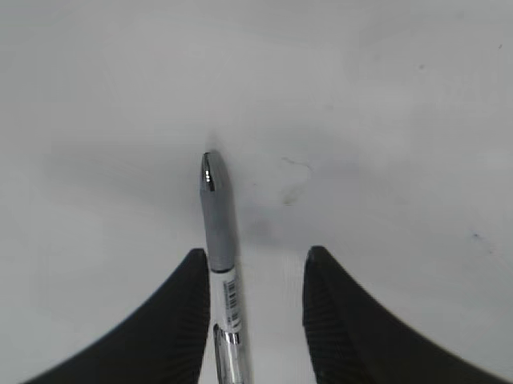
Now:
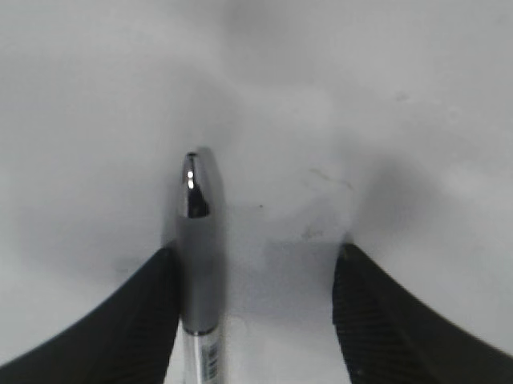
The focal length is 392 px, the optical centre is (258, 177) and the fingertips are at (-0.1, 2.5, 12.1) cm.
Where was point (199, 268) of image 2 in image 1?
[216, 224]
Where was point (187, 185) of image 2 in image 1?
[205, 179]
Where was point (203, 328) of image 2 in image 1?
[222, 268]
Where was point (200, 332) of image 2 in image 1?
[221, 270]
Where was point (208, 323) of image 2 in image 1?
[226, 265]
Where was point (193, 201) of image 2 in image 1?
[209, 185]
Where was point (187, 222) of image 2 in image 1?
[206, 194]
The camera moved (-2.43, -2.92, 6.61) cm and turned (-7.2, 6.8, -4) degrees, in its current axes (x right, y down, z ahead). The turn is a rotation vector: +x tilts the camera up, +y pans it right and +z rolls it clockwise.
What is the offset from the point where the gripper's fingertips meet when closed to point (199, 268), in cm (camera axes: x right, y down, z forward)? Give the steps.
Same point in image 1: (216, 224)
Lens distortion: small
Without the rotation = (216, 224) rotated by (7.2, -6.8, 4) degrees = (167, 170)
Disparity in y = 170 − 268 = -98 px
Pixels from centre = 170 − 177 = -7 px
Depth = (focal length × move down − pixels from centre × move ahead) / disparity = (392 × (-2.92) − (-7) × 6.61) / (-98) = (-1144.64 − (-46.27)) / (-98) = -1098.37 / (-98) = 11.2 cm
Right of the camera = (x − centre x) × depth / focal length = (199 − 258) × 11.2 / 392 = -1.7 cm
Down from the camera = (y − centre y) × depth / focal length = (268 − 177) × 11.2 / 392 = 2.6 cm
From the fingertips = (right, down, depth) − fingertips = (-1.7, 2.6, 11.2) − (-0.1, 2.5, 12.1) = (-1.6, 0.1, -0.9) cm
Would the fingertips close on that exact spot? yes
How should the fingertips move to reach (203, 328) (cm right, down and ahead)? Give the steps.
Same point in image 1: (222, 268)
Lens distortion: small
Without the rotation = (222, 268) rotated by (7.2, -6.8, 4) degrees = (171, 214)
Disparity in y = 214 − 328 = -114 px
Pixels from centre = 214 − 177 = 37 px
Depth = (focal length × move down − pixels from centre × move ahead) / disparity = (392 × (-2.92) − 37 × 6.61) / (-114) = (-1144.64 − 244.57) / (-114) = -1389.21 / (-114) = 12.2 cm
Right of the camera = (x − centre x) × depth / focal length = (203 − 258) × 12.2 / 392 = -1.7 cm
Down from the camera = (y − centre y) × depth / focal length = (328 − 177) × 12.2 / 392 = 4.7 cm
From the fingertips = (right, down, depth) − fingertips = (-1.7, 4.7, 12.2) − (-0.1, 2.5, 12.1) = (-1.6, 2.2, 0.1) cm
Would the fingertips close on that exact spot? no
